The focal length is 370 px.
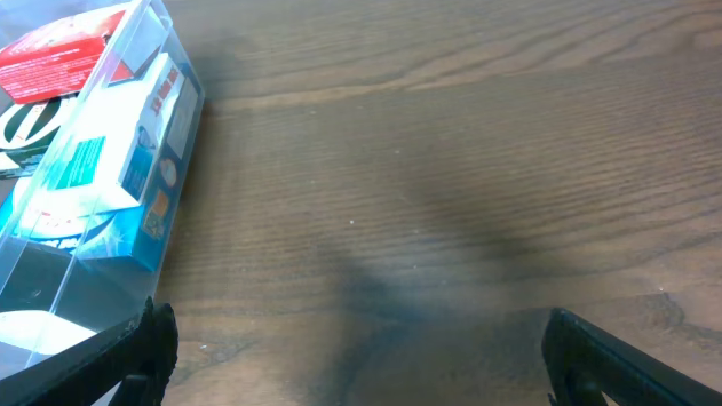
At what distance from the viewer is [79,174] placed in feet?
0.66

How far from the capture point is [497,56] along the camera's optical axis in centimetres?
30.5

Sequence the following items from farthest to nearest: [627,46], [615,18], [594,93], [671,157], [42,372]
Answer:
[615,18] > [627,46] > [594,93] > [671,157] > [42,372]

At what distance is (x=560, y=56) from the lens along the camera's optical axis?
0.30 meters

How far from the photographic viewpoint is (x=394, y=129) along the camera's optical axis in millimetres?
273

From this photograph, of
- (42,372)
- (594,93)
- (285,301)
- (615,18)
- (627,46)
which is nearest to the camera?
(42,372)

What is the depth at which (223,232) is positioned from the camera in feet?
0.79

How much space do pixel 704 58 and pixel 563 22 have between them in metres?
0.10

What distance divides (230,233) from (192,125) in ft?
0.35

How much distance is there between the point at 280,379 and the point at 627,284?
18.6cm

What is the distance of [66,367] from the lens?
6.6 cm

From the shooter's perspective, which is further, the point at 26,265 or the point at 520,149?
the point at 520,149

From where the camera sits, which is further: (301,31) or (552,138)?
(301,31)

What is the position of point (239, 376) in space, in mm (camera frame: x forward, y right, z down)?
(191, -63, 90)

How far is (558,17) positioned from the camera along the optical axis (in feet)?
1.06

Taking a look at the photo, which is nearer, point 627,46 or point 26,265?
point 26,265

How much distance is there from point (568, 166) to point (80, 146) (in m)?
0.30

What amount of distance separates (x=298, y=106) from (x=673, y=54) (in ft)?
0.96

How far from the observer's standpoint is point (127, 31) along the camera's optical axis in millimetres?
229

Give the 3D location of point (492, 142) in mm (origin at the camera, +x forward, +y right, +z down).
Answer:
(256, 91, -42)

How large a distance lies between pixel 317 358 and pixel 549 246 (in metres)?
0.14

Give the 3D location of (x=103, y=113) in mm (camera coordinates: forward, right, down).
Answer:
(226, -159, -55)

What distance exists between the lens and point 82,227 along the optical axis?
0.696 feet
